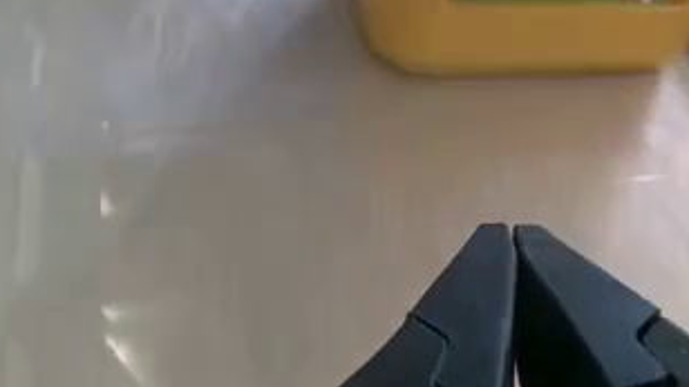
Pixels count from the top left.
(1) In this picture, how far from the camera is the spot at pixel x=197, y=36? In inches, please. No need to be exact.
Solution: ~15 inches.
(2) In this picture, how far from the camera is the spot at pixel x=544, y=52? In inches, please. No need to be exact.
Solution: ~14 inches.
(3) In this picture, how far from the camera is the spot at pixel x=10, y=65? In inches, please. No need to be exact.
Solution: ~14 inches.
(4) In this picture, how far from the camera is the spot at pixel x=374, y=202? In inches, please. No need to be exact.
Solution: ~12 inches.
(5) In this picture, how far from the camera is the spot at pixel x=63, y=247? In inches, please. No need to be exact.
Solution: ~11 inches.
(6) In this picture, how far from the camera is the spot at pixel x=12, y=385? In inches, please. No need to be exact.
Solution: ~10 inches.
